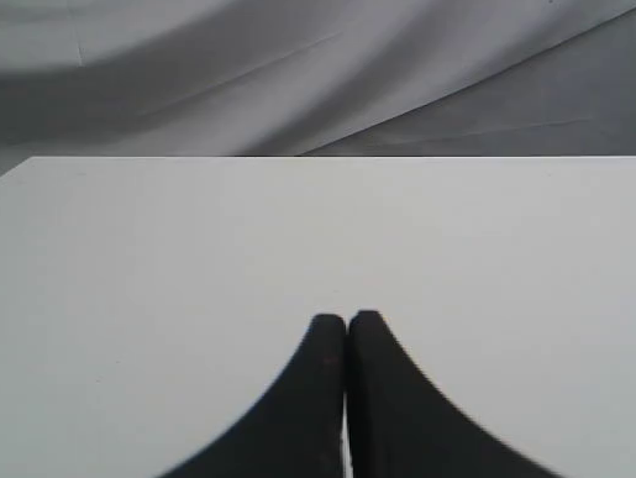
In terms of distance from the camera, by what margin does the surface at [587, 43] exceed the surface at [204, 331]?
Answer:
64.1 cm
